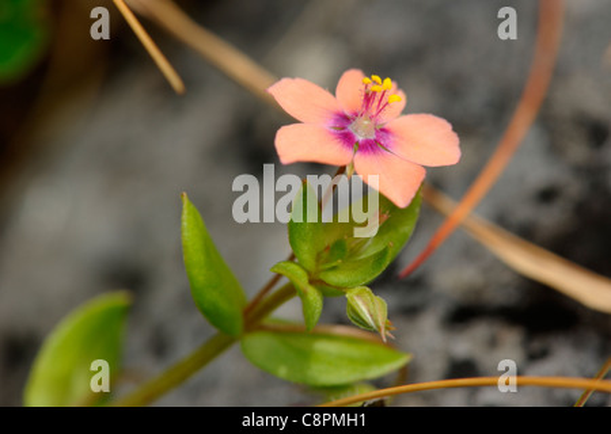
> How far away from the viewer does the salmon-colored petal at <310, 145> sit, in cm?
roughly 5.2cm
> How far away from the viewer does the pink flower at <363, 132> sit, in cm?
roughly 5.7cm
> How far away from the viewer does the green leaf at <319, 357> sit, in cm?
roughly 6.1cm
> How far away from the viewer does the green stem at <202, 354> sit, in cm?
roughly 6.1cm
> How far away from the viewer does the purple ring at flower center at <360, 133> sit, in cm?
roughly 5.7cm
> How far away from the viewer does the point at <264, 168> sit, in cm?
roughly 8.1cm
